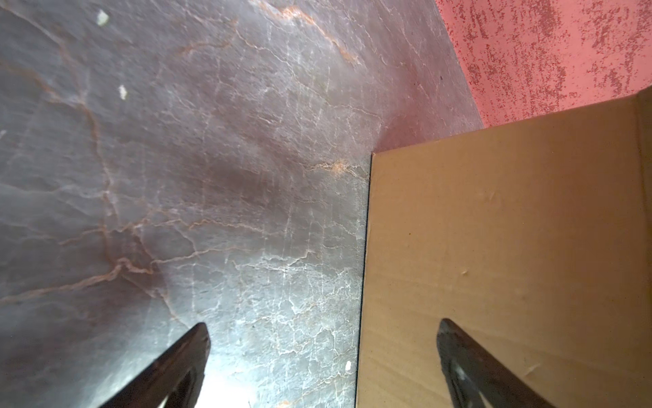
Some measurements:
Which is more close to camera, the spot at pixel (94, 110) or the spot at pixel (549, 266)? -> The spot at pixel (94, 110).
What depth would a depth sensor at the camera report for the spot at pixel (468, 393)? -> 8.0 centimeters.
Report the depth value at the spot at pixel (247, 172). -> 14.3 centimeters.
